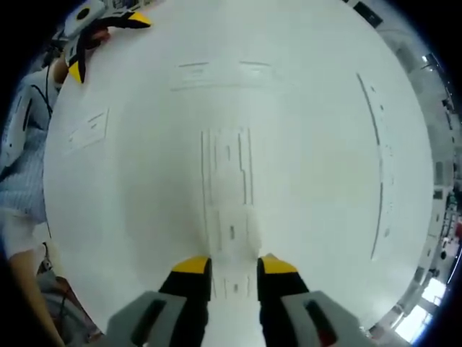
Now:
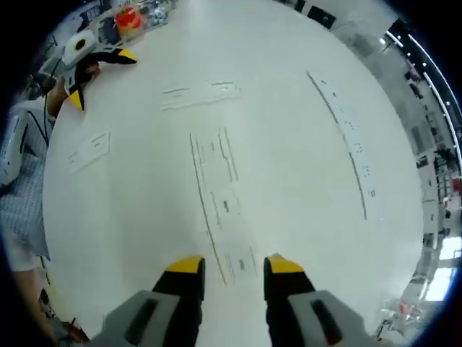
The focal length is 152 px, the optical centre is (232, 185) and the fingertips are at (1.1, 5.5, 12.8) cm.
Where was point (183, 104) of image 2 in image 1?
[202, 84]
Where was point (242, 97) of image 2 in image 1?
[279, 87]
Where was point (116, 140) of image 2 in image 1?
[117, 121]
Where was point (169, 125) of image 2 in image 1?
[180, 111]
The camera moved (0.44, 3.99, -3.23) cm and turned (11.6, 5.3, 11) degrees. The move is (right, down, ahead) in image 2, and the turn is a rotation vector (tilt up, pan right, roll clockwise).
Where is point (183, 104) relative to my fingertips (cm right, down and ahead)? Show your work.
Same point in image 1: (202, 84)
Lens distortion: noticeable, but triangulation still works here
Corrected for the turn = (202, 84) rotated by (-11.6, -5.3, -11) degrees = (176, 129)
Disparity in y = 129 − 104 = 25 px
Pixels from centre = 129 − 185 = -56 px
Depth = (focal length × move down − pixels from centre × move ahead) ÷ disparity = (152 × 3.99 − (-56) × (-3.23)) ÷ 25 = (606.48 − 180.88) ÷ 25 = 425.6 ÷ 25 = 17.0 cm
Right of the camera ≈ -6.3 cm
Down from the camera ≈ -10.5 cm
Offset = (right, down, depth) − fingertips = (-6.3, -10.5, 17.0) − (1.1, 5.5, 12.8) = (-7.4, -16.0, 4.2) cm
Is that point where the fingertips would close? no
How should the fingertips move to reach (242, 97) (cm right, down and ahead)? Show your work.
Same point in image 1: (279, 87)
Lens distortion: too large to triangulate
Depth ≈ 18.2 cm
Right of the camera ≈ 1.4 cm
Down from the camera ≈ -12.0 cm
Offset = (right, down, depth) − fingertips = (1.4, -12.0, 18.2) − (1.1, 5.5, 12.8) = (0.3, -17.5, 5.4) cm
Is that point where the fingertips would close? no
